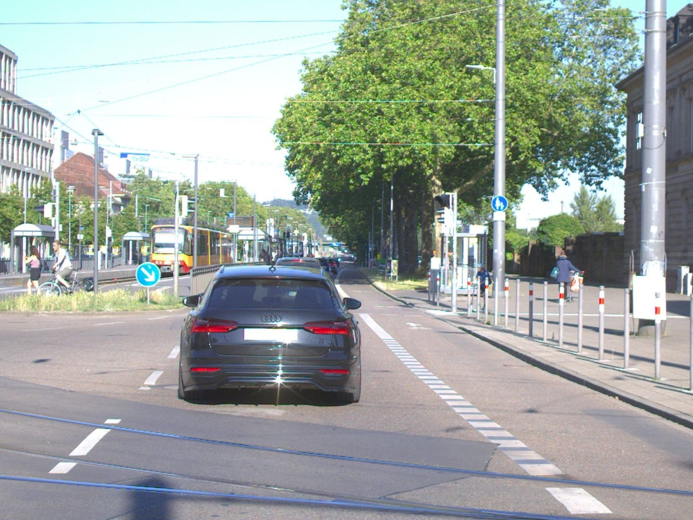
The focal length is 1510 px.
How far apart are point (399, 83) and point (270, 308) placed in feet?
194

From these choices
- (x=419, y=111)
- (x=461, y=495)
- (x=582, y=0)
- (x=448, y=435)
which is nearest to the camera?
(x=461, y=495)

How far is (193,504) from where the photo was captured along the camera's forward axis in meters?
9.12

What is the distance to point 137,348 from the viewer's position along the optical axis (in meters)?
24.9

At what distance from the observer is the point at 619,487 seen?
33.1ft

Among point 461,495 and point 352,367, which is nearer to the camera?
point 461,495

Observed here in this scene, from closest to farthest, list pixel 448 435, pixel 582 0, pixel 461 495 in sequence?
pixel 461 495
pixel 448 435
pixel 582 0

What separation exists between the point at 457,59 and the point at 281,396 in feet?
202

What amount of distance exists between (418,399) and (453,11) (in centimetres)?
5804

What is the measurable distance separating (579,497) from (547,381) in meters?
10.4

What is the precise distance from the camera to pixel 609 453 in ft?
38.9

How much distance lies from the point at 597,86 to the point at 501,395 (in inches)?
2247

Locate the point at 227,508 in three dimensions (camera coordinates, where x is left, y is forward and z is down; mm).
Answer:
(701, 8926, 1457)

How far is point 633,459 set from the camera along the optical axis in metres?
11.5

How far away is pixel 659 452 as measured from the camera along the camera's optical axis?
1211 cm

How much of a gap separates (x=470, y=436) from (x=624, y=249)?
65.3 metres

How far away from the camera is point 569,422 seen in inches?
568

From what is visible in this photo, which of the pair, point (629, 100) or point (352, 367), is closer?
point (352, 367)

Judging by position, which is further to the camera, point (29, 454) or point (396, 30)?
point (396, 30)

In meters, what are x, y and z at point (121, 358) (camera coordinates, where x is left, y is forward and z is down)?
(3.36, 22.60, 1.45)

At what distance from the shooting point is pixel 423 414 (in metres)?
15.0

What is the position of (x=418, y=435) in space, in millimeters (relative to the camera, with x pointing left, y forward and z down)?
(-614, 12905, 1490)

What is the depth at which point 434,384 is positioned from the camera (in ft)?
62.0
